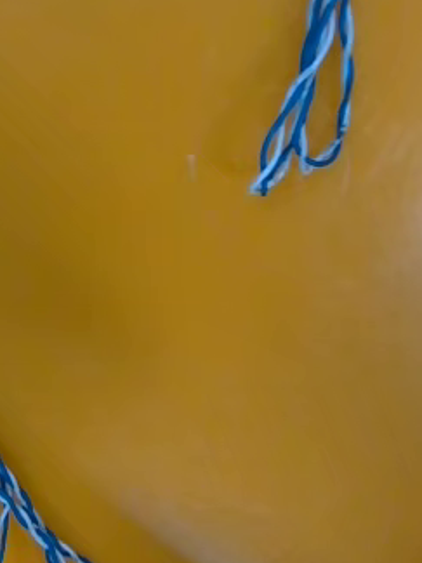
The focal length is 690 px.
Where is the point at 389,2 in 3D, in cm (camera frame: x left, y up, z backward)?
(-3.5, 5.4, -13.5)

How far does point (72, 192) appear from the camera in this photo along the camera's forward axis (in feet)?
0.47

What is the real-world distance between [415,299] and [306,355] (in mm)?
27

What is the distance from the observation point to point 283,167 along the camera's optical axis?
0.14 m

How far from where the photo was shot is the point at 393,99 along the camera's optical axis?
0.14m

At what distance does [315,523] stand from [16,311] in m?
0.09

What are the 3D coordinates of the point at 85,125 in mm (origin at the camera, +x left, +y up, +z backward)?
(26, 32, -140)

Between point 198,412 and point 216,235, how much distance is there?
4.3cm

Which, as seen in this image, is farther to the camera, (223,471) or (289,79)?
(223,471)

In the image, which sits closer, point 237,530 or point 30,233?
point 30,233

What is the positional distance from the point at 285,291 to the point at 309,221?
0.02 metres

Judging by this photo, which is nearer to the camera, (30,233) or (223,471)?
(30,233)

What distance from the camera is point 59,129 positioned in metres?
0.14

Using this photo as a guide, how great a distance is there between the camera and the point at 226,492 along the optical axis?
6.69 inches

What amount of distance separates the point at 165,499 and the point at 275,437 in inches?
1.24

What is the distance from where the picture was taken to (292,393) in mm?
162

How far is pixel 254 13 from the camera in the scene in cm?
13.4

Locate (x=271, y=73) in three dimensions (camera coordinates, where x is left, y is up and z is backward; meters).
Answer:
(-0.012, 0.042, -0.138)

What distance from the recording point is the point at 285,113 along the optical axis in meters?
0.14

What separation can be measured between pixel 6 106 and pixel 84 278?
0.04 metres

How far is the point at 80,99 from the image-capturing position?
138 mm
